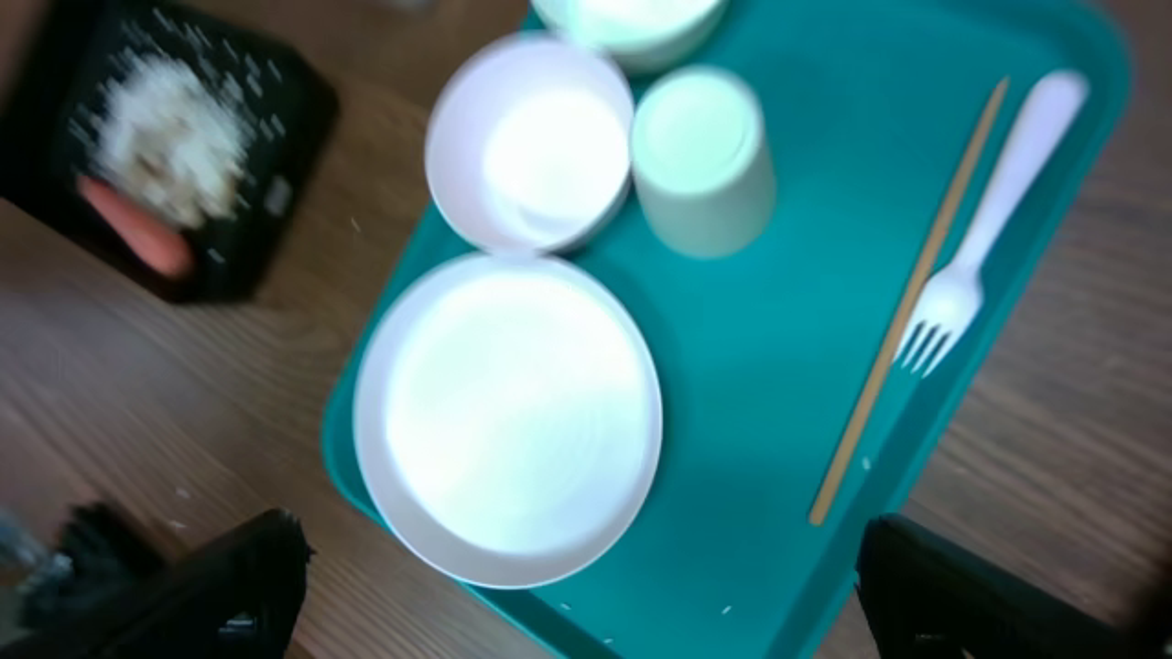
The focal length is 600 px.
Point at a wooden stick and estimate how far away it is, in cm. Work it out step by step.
Position in the image: (911, 302)
Edge pixels: (813, 525), (1005, 77)
Size in pixels = √((1005 − 813)² + (525 − 77)²) = 487 px
Real size ≈ 24.4 cm
Distance from the camera = focal length × real size ÷ size in pixels = 600 × 24.4 ÷ 487 = 30.1 cm
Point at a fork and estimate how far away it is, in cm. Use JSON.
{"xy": [989, 220], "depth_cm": 28.5}
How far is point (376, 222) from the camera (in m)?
0.40
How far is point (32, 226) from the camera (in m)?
0.49
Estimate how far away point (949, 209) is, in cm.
29.5
